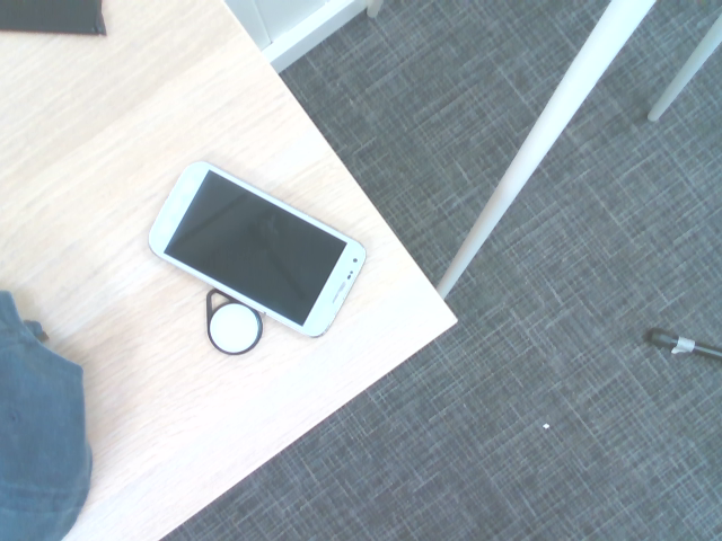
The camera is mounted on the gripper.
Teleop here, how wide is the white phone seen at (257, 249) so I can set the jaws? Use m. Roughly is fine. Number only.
0.07
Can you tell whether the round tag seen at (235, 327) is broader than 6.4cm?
no
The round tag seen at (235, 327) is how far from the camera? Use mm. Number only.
441
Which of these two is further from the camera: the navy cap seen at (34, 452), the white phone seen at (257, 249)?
white phone
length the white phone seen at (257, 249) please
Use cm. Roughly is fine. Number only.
13
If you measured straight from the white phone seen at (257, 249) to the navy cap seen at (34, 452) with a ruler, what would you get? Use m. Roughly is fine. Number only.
0.17
